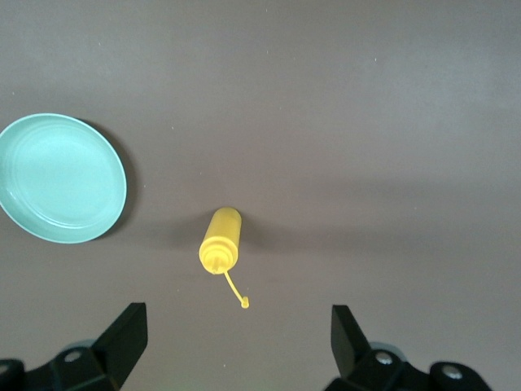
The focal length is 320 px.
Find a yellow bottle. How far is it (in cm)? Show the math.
Location: (220, 246)
Edges: (201, 260), (237, 257)
Span in pixels = sqrt((237 - 201)^2 + (260 - 257)^2) = 36 px
True span: about 4.3 cm
Depth = focal length * true span / span in pixels = 320 * 4.3 / 36 = 38.2 cm
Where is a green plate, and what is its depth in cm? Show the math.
Location: (63, 182)
Edges: (63, 116), (63, 242)
Span in pixels = 242 - 116 = 126 px
True span: about 19.6 cm
Depth = focal length * true span / span in pixels = 320 * 19.6 / 126 = 49.8 cm
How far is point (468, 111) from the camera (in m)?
0.483
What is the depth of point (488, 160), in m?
0.504
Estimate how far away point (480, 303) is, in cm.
57.3
